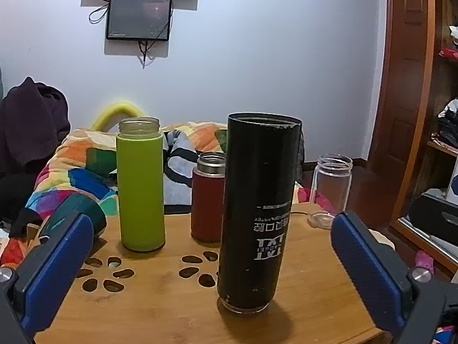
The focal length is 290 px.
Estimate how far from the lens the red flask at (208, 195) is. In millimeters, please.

393 millimeters

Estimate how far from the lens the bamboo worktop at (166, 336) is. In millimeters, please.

228 millimeters

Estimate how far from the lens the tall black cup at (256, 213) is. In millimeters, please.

228 millimeters

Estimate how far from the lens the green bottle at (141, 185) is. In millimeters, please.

356 millimeters

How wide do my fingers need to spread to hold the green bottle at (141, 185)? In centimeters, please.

6.1 centimeters

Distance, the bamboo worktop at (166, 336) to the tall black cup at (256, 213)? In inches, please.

6.2 inches

